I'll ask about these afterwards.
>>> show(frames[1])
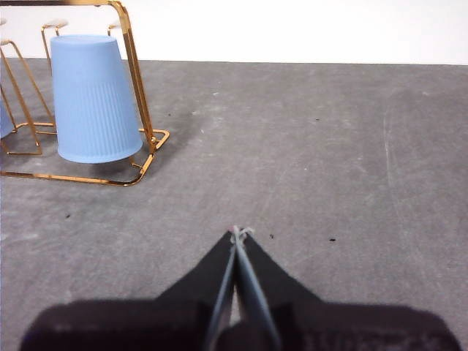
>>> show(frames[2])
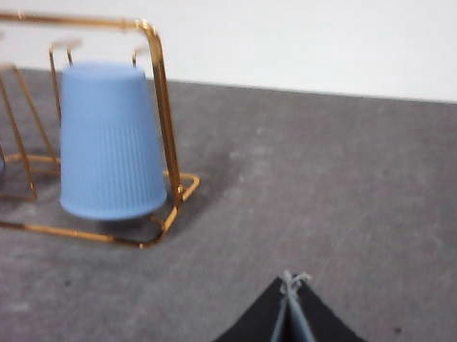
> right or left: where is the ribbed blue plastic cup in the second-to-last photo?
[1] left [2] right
1
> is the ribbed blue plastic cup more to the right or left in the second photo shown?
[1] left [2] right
1
